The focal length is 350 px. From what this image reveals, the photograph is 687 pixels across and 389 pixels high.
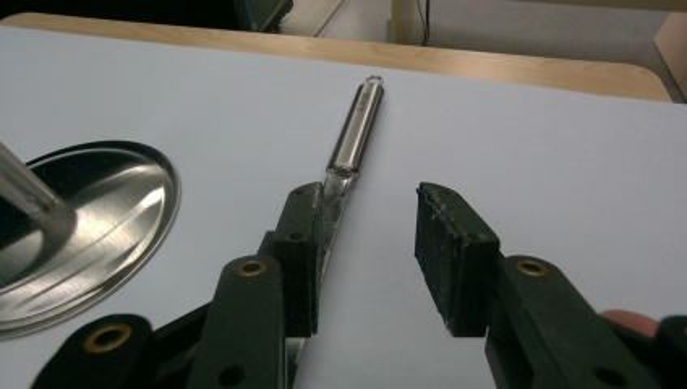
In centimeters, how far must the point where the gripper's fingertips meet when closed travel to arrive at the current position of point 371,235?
9.1

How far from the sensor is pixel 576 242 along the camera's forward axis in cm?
19.0

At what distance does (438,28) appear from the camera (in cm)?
183.8

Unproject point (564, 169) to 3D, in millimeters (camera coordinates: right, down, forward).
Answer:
(144, -17, 225)

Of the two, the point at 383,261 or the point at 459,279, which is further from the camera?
the point at 383,261

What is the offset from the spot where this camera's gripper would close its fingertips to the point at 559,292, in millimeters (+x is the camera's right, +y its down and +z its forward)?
(30, 9, -49)

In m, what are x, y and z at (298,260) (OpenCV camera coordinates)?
(-0.009, 0.014, 0.077)

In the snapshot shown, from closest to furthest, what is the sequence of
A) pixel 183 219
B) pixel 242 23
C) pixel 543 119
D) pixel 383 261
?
pixel 383 261 → pixel 183 219 → pixel 543 119 → pixel 242 23

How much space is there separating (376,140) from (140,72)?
250mm

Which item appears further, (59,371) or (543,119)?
(543,119)

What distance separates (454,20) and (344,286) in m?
2.063

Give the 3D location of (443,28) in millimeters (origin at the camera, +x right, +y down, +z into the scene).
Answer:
(530, -875, 1833)

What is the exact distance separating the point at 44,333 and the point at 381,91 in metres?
0.258

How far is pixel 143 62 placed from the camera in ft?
1.152

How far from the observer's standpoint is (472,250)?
74 millimetres

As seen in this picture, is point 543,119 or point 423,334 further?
point 543,119

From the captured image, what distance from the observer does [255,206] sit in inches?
8.71

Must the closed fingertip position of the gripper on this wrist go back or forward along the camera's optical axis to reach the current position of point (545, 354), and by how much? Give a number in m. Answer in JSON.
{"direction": "back", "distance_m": 0.060}

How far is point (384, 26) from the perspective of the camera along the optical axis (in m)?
1.914

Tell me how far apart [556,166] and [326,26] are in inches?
78.04

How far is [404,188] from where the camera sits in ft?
0.732

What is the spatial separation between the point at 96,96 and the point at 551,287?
0.376 metres

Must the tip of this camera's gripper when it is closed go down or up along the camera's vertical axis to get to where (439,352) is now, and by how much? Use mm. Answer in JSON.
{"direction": "down", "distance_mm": 63}

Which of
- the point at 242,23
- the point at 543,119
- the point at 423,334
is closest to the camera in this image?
the point at 423,334

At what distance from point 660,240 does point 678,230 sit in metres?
0.014

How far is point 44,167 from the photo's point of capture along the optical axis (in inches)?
9.58

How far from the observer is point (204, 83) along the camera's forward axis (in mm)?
318
